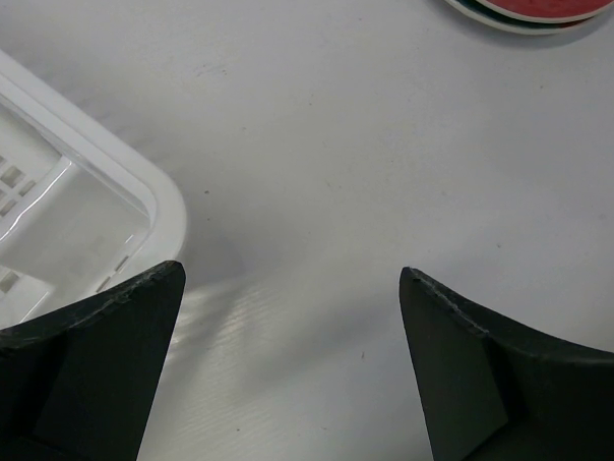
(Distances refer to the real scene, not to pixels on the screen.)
The direct distance between point (x=351, y=451) and point (x=339, y=31) works out to 0.354 m.
Of point (x=351, y=451) and point (x=339, y=31), the one sitting further away is point (x=339, y=31).
Seen from the camera, point (x=212, y=393) lies at a depth of 0.290 m.
For point (x=26, y=227) versus point (x=453, y=112), closer to the camera is point (x=26, y=227).
Looking through the camera, point (x=193, y=234) is about 0.315 m away.
The camera sees point (x=477, y=177) at a depth of 0.343 m.
